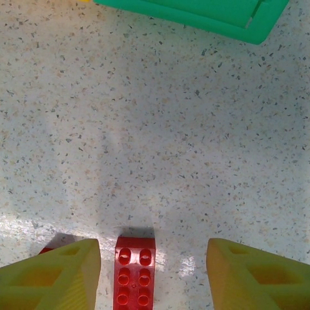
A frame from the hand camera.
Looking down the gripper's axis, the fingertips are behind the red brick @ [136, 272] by 6.8 cm.
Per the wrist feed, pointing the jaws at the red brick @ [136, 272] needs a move down.
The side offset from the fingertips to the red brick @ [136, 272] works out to 1.2 cm left.
